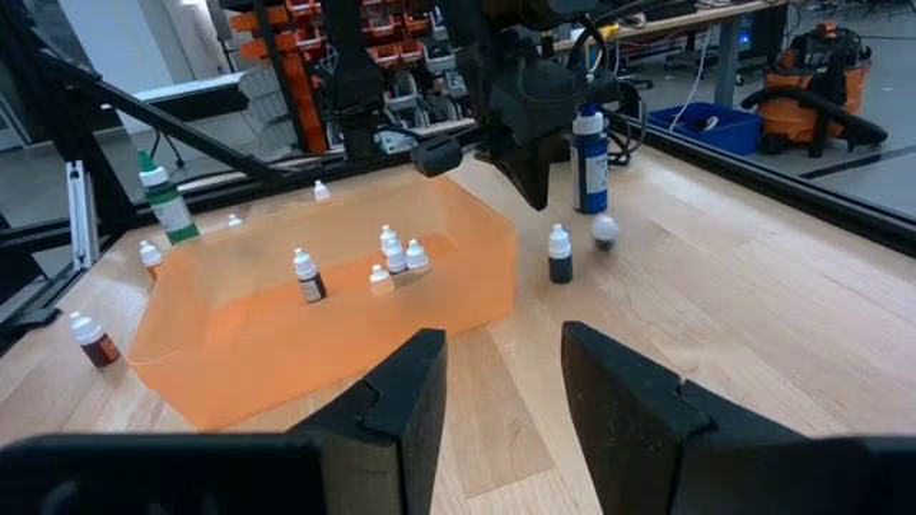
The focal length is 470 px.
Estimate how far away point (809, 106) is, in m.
2.27
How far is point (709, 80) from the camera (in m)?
3.45
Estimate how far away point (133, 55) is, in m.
3.54
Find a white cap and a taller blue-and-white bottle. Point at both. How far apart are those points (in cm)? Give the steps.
White cap: pixel (83, 328), depth ≈ 36.5 cm
Taller blue-and-white bottle: pixel (590, 136), depth ≈ 42.3 cm
Difference across the image ≈ 45.0 cm
Depth difference = 42.3 - 36.5 = 5.8 cm
Total distance = √(difference across the image² + depth difference²) = √(45.0² + 5.8²) = 45.4 cm
